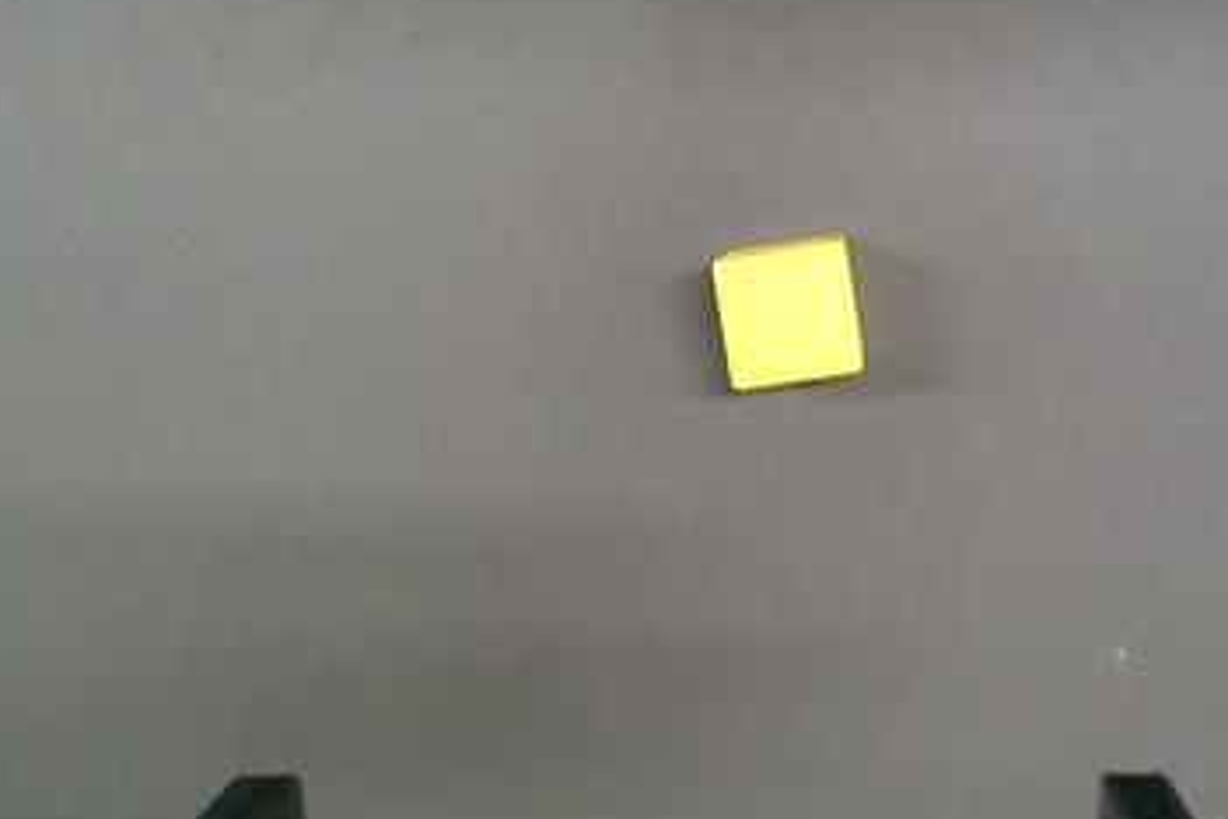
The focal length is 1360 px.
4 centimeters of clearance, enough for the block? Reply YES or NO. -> NO
